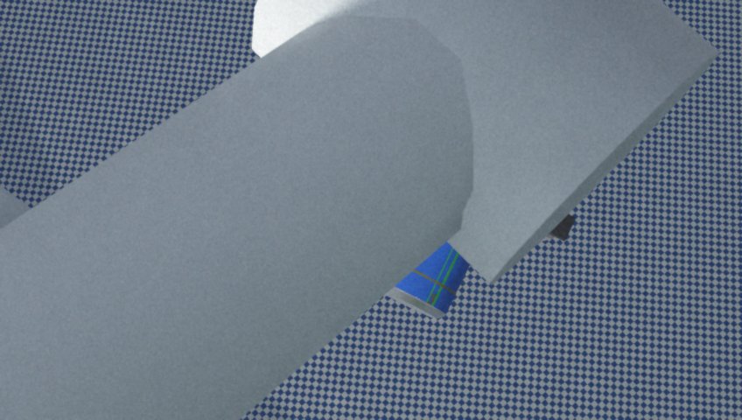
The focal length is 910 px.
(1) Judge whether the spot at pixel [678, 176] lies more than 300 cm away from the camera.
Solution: no
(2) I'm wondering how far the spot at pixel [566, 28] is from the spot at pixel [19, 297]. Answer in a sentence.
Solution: The distance from the spot at pixel [19, 297] to the spot at pixel [566, 28] is 15.2 cm.
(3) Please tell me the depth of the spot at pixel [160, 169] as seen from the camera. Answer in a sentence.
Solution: The scene depth at the spot at pixel [160, 169] is 22.2 cm.
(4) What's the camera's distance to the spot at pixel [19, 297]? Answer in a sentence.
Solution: The spot at pixel [19, 297] has a depth from the camera of 19.9 cm.
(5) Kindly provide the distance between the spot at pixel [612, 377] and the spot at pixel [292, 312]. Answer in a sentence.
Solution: A string stretched from the spot at pixel [612, 377] to the spot at pixel [292, 312] would measure 148.5 cm.
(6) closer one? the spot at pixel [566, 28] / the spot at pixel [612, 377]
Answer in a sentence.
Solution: From the camera's viewpoint, the closer of the spot at pixel [566, 28] and the spot at pixel [612, 377] is the spot at pixel [566, 28].
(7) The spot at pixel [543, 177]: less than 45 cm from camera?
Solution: yes
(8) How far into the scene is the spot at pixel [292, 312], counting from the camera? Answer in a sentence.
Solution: The camera sees the spot at pixel [292, 312] at a depth of 22.4 cm.
